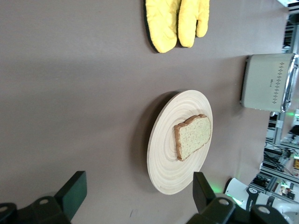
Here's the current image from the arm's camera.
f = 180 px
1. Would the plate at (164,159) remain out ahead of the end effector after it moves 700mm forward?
No.
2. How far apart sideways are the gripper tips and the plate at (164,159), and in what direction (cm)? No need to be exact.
Probably 5cm right.
